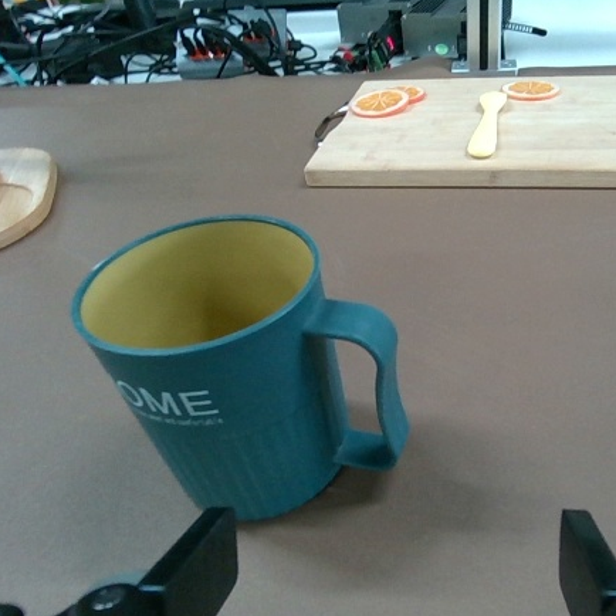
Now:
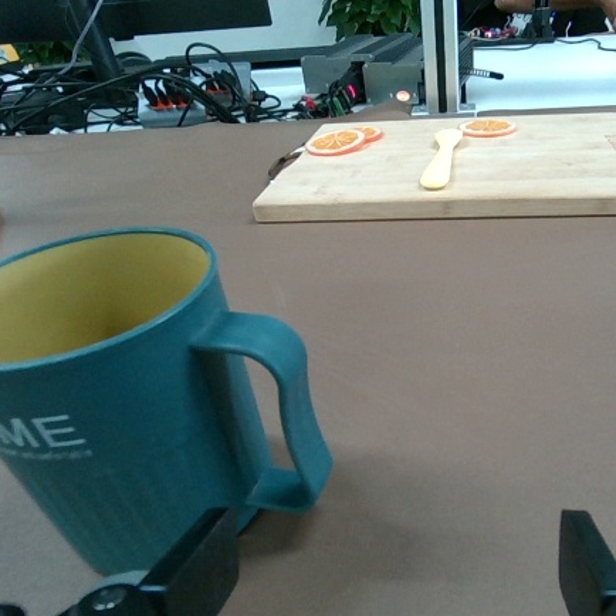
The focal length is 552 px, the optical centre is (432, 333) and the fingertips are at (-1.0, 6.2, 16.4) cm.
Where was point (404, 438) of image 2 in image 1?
[465, 404]
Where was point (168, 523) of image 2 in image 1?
[275, 476]
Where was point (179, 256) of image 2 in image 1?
[281, 246]
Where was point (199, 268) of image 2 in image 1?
[304, 260]
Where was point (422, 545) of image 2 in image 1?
[486, 502]
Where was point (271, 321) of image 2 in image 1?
[366, 308]
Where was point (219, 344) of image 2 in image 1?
[326, 331]
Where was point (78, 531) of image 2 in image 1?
[201, 482]
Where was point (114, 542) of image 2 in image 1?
[231, 492]
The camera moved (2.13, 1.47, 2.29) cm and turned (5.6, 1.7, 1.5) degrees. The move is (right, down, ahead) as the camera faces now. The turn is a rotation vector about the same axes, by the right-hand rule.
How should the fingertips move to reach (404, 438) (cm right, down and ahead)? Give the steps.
Same point in image 1: (465, 404)
Lens distortion: small
Corrected for the turn = (465, 404) rotated by (-5.6, -1.7, -1.5) degrees = (452, 459)
Parallax in x = 452 - 404 = 48 px
Pixels from centre = 452 - 432 = 20 px
Depth = (focal length * move right - pixels from centre * move ahead) / parallax = (552 * 2.13 - 20 * 2.29) / 48 = (1175.76 - 45.8) / 48 = 1129.96 / 48 = 23.5 cm
Right of the camera = (x - centre x) * depth / focal length = (404 - 432) * 23.5 / 552 = -1.2 cm
Down from the camera = (y - centre y) * depth / focal length = (438 - 333) * 23.5 / 552 = 4.5 cm
From the fingertips = (right, down, depth) - fingertips = (-1.2, 4.5, 23.5) - (-1.0, 6.2, 16.4) = (-0.2, -1.7, 7.1) cm
Between the fingers? no
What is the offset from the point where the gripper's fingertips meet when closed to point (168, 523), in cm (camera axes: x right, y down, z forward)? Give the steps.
Same point in image 1: (275, 476)
Lens distortion: small
Corrected for the turn = (275, 476) rotated by (-5.6, -1.7, -1.5) degrees = (257, 541)
Parallax in x = 257 - 168 = 89 px
Pixels from centre = 257 - 432 = -175 px
Depth = (focal length * move right - pixels from centre * move ahead) / parallax = (552 * 2.13 - (-175) * 2.29) / 89 = (1175.76 - (-400.75)) / 89 = 1576.51 / 89 = 17.7 cm
Right of the camera = (x - centre x) * depth / focal length = (168 - 432) * 17.7 / 552 = -8.5 cm
Down from the camera = (y - centre y) * depth / focal length = (523 - 333) * 17.7 / 552 = 6.1 cm
From the fingertips = (right, down, depth) - fingertips = (-8.5, 6.1, 17.7) - (-1.0, 6.2, 16.4) = (-7.5, -0.1, 1.3) cm
Between the fingers? no
